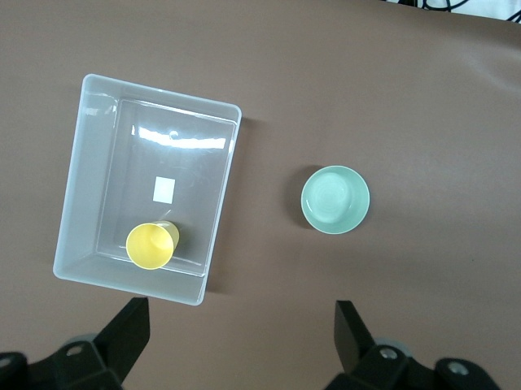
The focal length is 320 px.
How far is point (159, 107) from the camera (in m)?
0.567
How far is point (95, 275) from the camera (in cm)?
51.2
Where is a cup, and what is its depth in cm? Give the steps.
Pixel: (152, 241)
Edge pixels: (152, 222), (152, 269)
Size in the image = 269 - 222 = 47 px
Real size: about 8.0 cm
Depth = focal length * real size / size in the image = 320 * 8.0 / 47 = 54.5 cm
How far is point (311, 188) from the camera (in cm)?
58.1
